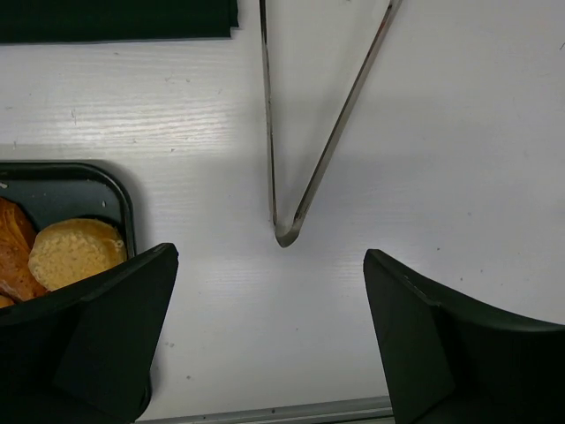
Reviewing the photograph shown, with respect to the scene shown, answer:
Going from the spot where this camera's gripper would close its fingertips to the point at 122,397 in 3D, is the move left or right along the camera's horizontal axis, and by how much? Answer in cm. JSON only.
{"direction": "left", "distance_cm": 4.2}

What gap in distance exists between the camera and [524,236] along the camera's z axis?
33.5 cm

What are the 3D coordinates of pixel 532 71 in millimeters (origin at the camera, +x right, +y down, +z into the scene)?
(216, -125, 296)

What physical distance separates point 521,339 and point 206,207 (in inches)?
10.40

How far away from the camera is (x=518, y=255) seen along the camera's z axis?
34.0 cm

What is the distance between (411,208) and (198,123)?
200 millimetres

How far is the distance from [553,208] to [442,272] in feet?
0.403

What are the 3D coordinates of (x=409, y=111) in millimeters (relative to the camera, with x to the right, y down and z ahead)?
(108, -88, 293)

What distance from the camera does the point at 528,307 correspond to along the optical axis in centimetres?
35.6

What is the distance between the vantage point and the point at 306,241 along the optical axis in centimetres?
31.1

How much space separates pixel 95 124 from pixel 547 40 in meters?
0.380

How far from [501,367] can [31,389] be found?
3.38 inches

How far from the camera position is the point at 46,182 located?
274mm

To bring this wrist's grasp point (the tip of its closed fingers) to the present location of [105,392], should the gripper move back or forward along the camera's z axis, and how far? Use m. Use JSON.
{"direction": "back", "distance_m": 0.057}

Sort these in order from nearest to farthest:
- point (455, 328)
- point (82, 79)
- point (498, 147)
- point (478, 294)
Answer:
point (455, 328), point (82, 79), point (498, 147), point (478, 294)

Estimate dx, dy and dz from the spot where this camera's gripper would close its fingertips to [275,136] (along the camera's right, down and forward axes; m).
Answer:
(0.001, -0.082, 0.137)

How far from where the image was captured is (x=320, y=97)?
0.283m

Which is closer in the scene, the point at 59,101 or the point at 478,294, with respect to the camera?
the point at 59,101

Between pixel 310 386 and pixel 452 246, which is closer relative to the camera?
pixel 452 246

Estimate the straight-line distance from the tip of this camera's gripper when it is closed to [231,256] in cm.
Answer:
16.4

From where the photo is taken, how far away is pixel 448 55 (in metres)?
0.286

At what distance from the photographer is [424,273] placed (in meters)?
0.333

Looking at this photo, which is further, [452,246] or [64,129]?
[452,246]

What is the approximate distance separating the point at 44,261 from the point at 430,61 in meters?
0.340

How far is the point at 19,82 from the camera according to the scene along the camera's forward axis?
256mm

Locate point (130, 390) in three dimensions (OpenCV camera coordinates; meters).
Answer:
(-0.047, 0.055, 0.107)

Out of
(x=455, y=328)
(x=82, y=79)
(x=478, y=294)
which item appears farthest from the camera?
(x=478, y=294)
